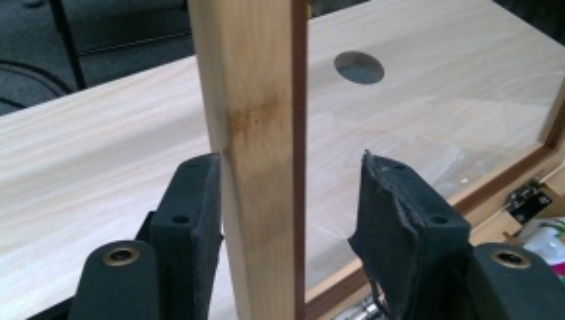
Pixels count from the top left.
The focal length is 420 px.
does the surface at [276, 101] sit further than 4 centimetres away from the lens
Yes.
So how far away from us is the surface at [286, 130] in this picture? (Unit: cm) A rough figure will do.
It's 9 centimetres away.
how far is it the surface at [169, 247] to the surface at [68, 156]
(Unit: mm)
Roughly 262 millimetres in a straight line.
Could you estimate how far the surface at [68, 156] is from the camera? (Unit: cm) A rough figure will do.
The camera is 30 centimetres from the surface at [68, 156].
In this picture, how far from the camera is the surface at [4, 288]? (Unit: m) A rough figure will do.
Around 0.24 metres.
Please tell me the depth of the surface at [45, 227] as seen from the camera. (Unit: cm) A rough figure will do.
Approximately 26 centimetres.
